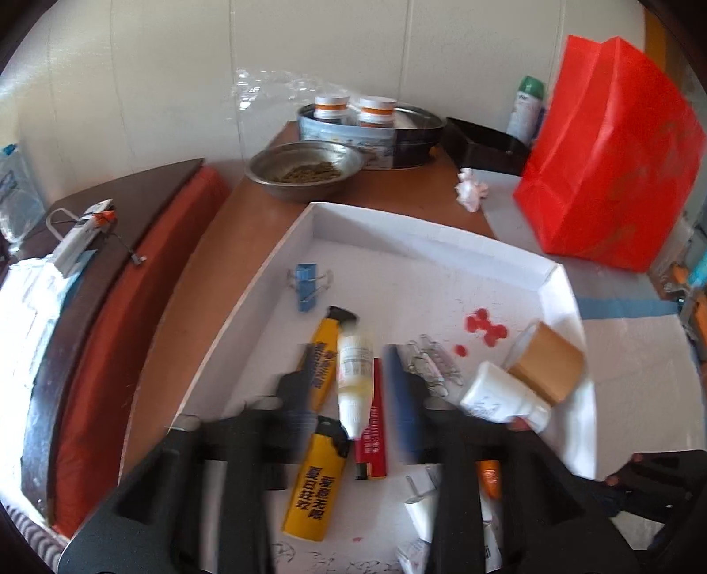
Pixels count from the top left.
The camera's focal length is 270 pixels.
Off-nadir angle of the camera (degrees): 41 deg
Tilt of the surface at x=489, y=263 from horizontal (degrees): 82 deg
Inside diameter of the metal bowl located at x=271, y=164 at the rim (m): 0.136 meters
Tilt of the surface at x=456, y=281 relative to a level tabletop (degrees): 1 deg
